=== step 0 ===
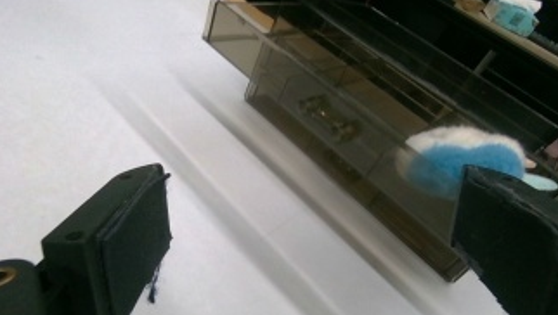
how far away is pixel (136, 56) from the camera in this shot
About 34.3 cm

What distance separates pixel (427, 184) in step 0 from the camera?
About 18.5 cm

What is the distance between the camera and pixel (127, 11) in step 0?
About 40.4 cm

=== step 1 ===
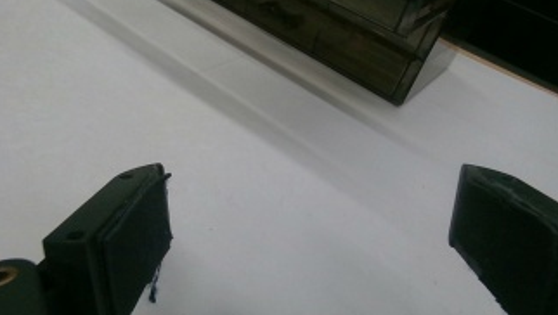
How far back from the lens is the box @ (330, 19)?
About 28.0 cm

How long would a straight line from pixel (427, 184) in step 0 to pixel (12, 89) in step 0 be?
About 26.5 cm

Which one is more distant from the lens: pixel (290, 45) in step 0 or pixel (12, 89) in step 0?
Pixel (290, 45) in step 0

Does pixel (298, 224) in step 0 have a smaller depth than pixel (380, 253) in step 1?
No

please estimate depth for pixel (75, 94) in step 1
About 19.4 cm

